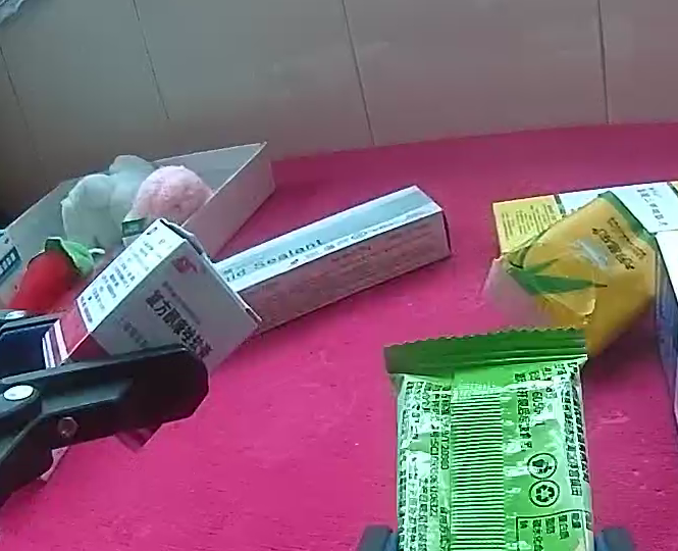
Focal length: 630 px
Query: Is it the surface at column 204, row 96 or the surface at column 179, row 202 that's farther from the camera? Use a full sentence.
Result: Of the surface at column 204, row 96 and the surface at column 179, row 202, the camera is farther from the surface at column 204, row 96.
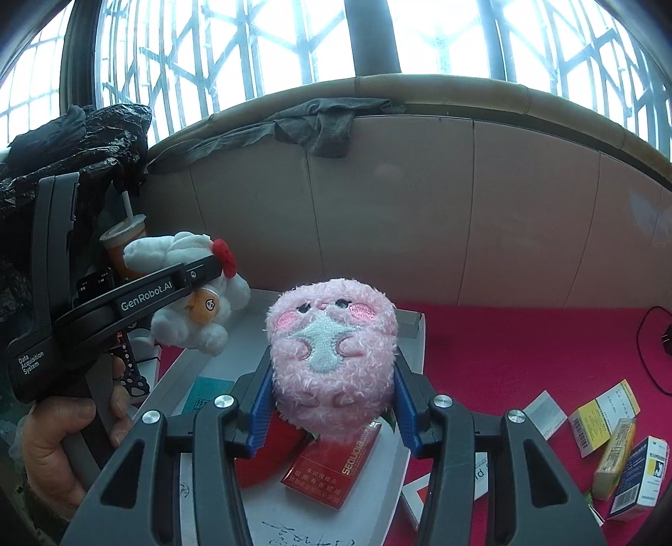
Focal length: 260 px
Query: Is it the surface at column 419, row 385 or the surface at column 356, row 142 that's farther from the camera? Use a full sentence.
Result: Of the surface at column 419, row 385 and the surface at column 356, row 142, the camera is farther from the surface at column 356, row 142.
